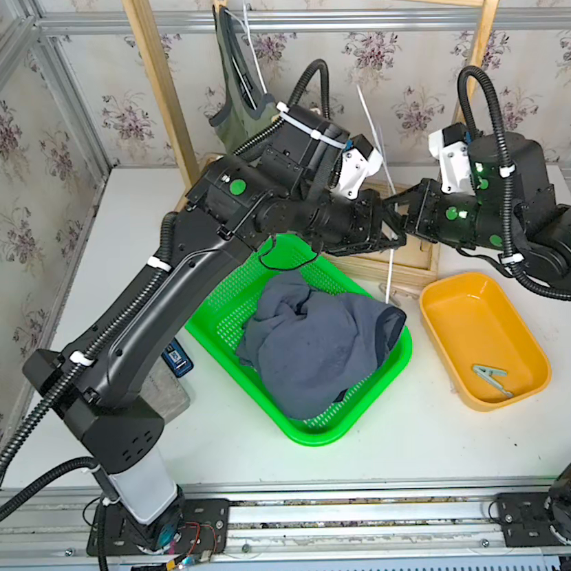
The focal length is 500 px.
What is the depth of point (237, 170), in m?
0.465
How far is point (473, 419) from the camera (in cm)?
85.5
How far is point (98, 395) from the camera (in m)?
0.409
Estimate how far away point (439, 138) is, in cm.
62.2
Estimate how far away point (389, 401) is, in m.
0.880
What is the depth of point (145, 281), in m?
0.440
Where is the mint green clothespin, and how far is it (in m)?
(488, 373), 0.885 m
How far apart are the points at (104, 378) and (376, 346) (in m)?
0.495
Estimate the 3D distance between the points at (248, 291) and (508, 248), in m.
0.619
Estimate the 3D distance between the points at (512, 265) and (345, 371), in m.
0.406
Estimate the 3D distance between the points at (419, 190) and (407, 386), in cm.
45.4
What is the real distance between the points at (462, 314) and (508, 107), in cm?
50.9
